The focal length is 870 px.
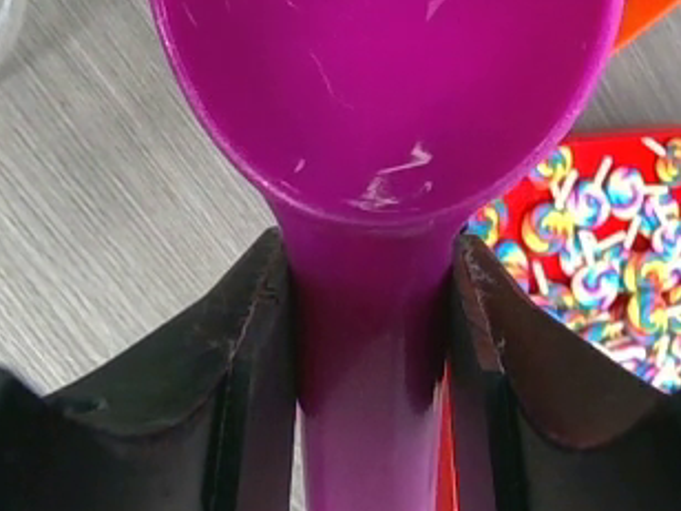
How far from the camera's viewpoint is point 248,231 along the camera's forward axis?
37.2cm

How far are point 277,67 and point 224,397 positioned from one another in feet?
0.157

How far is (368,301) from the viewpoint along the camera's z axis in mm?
121

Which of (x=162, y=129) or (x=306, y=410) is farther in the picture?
(x=162, y=129)

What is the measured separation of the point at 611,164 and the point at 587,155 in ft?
0.055

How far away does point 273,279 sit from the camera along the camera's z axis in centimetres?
11.8

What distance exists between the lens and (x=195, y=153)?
35.9 cm

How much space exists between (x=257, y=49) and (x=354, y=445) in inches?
2.53

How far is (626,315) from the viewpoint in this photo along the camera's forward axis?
0.437 meters

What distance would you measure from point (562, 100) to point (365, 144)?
0.026 m

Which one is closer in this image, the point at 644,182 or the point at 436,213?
the point at 436,213

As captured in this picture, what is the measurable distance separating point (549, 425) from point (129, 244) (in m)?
0.303

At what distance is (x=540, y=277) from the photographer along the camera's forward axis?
41.9 centimetres

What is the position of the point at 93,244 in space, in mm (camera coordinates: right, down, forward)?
(-97, -5, 349)

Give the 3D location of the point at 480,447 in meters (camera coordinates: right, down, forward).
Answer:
(0.014, 0.019, 0.088)

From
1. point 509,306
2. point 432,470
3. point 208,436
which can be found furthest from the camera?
point 432,470

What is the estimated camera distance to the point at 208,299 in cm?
11.0

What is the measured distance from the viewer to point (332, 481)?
147 mm

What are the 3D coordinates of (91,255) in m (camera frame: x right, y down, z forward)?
(-0.097, -0.001, 0.349)

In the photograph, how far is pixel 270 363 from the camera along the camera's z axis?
0.330 ft

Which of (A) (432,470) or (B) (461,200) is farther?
(A) (432,470)

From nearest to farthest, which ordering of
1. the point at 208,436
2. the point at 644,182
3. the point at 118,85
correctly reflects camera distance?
the point at 208,436 → the point at 118,85 → the point at 644,182
